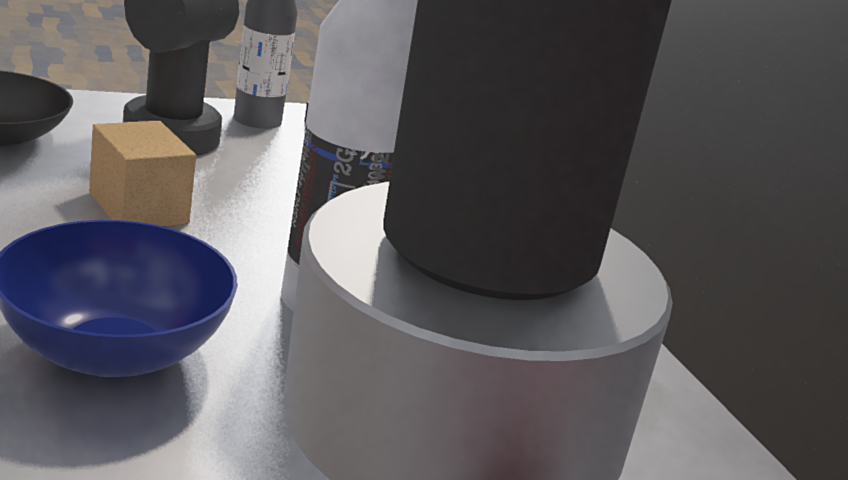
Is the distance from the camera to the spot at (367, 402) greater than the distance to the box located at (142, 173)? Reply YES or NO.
NO
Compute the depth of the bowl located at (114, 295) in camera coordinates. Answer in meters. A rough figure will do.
0.77 metres
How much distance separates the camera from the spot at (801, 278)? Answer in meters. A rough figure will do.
1.07 metres
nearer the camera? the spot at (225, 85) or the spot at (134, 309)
The spot at (134, 309)
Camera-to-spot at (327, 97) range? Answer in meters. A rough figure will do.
0.74 metres
